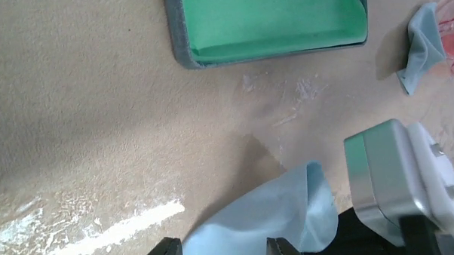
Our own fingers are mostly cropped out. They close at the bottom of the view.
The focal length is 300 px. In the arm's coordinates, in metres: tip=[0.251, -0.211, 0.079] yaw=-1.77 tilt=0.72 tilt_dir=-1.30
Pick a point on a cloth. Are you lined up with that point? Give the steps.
Cloth: at (426, 53)
Going straight down, the gripper lands at: (140, 201)
Error right in the image ~ 0.284 m
Error up in the image ~ 0.095 m
Image right, in the arm's axes = (cos(yaw), sin(yaw)) = (cos(-1.77), sin(-1.77)) = (-0.198, -0.980)
Image up, in the arm's axes = (-sin(yaw), cos(yaw)) = (0.980, -0.198)
Move = error right * image right + error up * image up = 0.284 * (-0.198, -0.980) + 0.095 * (0.980, -0.198) = (0.037, -0.297) m
Target = tip + move = (0.251, -0.211) + (0.037, -0.297) = (0.288, -0.508) m
Length of the move = sqrt(0.037**2 + (-0.297)**2) = 0.299 m
Lined up (within 0.02 m)? 0.299 >= 0.02, so no
